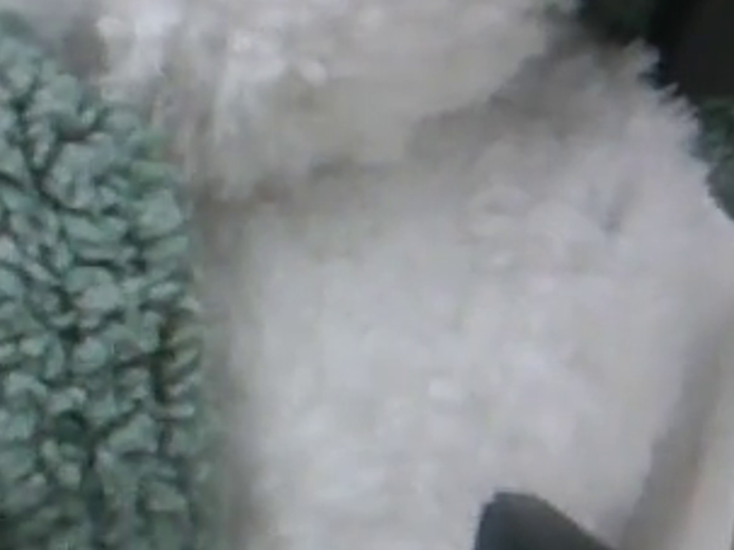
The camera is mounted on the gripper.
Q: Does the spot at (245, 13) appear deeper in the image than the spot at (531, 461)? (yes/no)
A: No.
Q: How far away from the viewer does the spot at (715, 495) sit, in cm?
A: Roughly 22.4 cm.
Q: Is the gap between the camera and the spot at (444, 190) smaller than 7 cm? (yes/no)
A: No.
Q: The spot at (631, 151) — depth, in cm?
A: Roughly 18.4 cm.
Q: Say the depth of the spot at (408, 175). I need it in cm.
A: Roughly 16.0 cm.
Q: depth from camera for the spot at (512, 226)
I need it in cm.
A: Roughly 16.8 cm.
